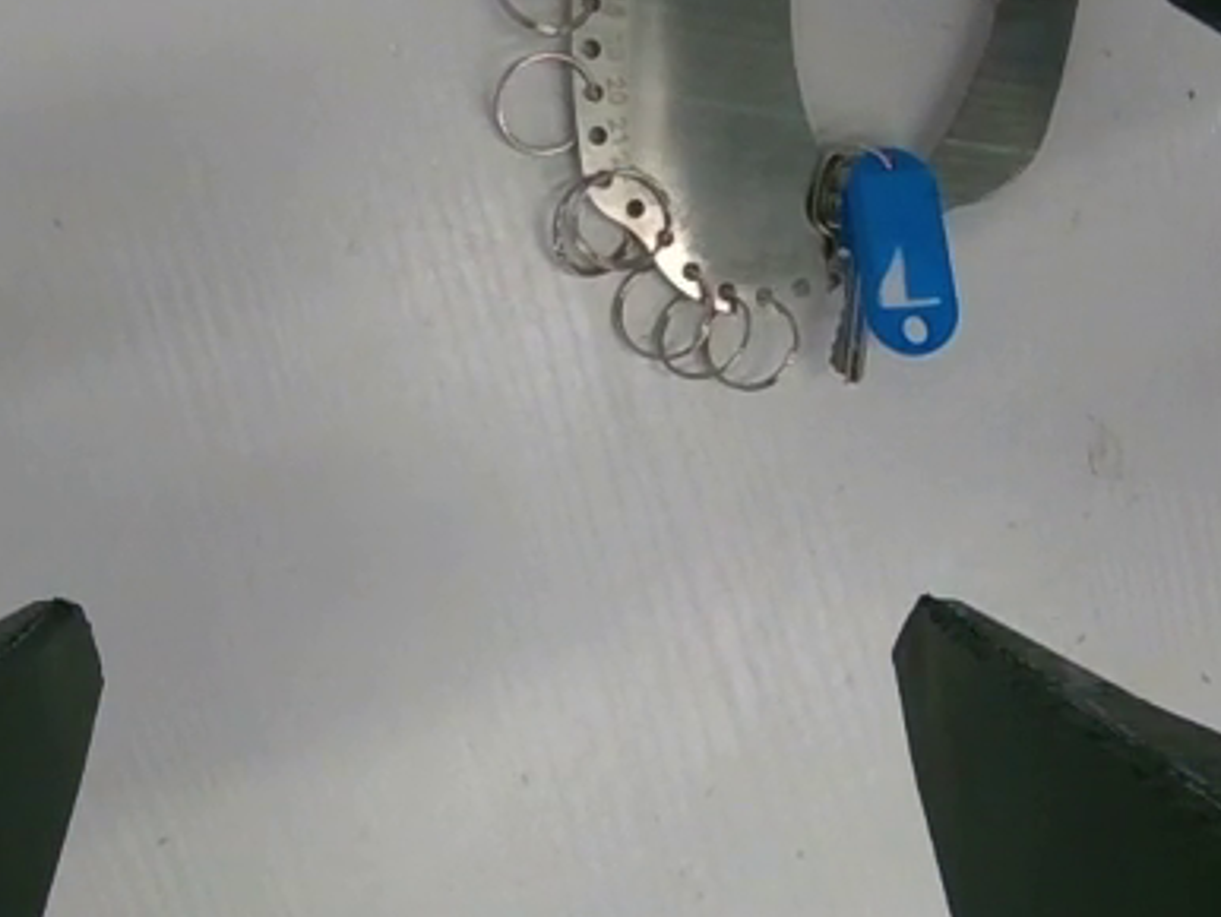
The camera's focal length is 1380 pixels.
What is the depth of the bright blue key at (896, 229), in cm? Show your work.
Real size ≈ 4.7 cm
Opposite edges: (884, 150), (916, 356)
Size in the image = √((916 − 884)² + (356 − 150)²) = 208 px
Depth = focal length × real size ÷ size in the image = 1380 × 4.7 ÷ 208 = 31.2 cm
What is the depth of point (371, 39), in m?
0.303
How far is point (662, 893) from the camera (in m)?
0.341
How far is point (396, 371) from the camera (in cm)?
31.4
